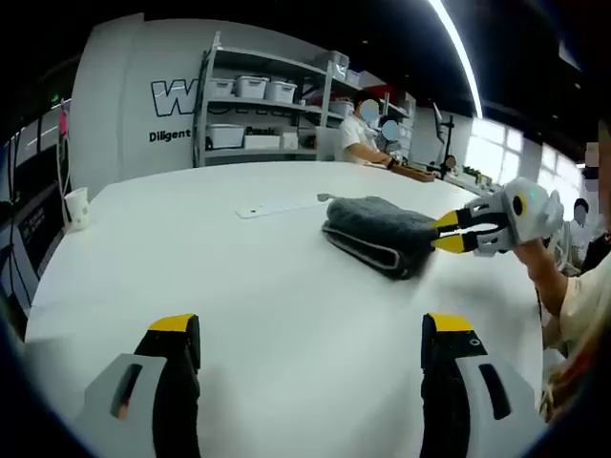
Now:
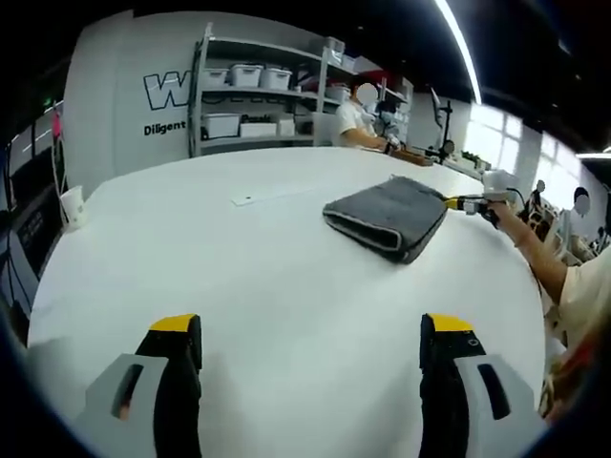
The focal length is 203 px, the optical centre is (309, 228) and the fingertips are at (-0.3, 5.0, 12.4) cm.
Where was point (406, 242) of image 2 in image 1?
[404, 260]
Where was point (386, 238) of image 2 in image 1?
[384, 256]
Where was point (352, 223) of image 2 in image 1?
[352, 241]
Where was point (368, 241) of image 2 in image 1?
[368, 259]
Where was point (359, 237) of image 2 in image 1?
[358, 254]
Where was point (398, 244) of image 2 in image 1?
[396, 263]
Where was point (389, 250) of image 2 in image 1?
[388, 268]
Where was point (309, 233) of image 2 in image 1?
[309, 248]
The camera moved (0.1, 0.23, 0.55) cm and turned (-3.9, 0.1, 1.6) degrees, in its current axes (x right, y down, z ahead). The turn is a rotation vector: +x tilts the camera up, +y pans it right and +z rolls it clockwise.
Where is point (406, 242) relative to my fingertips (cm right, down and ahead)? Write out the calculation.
Match in image 1: (404, 260)
Lens distortion: small
Without the rotation = (404, 260) rotated by (3.9, -0.1, -1.6) degrees = (403, 243)
Disparity in x = 403 - 406 = -3 px, too small to triangulate
Depth ≈ 24.6 cm
Right of the camera ≈ 12.8 cm
Down from the camera ≈ 1.8 cm
Offset = (right, down, depth) - fingertips = (12.8, 1.8, 24.6) - (-0.3, 5.0, 12.4) = (13.1, -3.2, 12.2) cm
Would the fingertips close on that exact spot? no
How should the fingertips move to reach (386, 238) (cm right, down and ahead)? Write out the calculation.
Match in image 1: (384, 256)
Lens distortion: small
Without the rotation = (384, 256) rotated by (3.9, -0.1, -1.6) degrees = (384, 240)
Disparity in x = 384 - 386 = -2 px, too small to triangulate
Depth ≈ 26.3 cm
Right of the camera ≈ 10.5 cm
Down from the camera ≈ 1.3 cm
Offset = (right, down, depth) - fingertips = (10.5, 1.3, 26.3) - (-0.3, 5.0, 12.4) = (10.8, -3.7, 13.9) cm
Would the fingertips close on that exact spot? no
